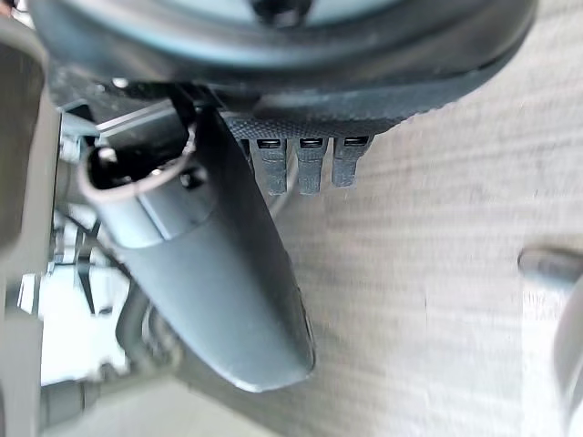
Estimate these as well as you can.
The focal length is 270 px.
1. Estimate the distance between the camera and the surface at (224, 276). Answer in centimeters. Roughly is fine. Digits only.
6
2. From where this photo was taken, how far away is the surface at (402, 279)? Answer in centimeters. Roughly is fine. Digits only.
66
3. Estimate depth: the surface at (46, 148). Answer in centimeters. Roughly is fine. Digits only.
29
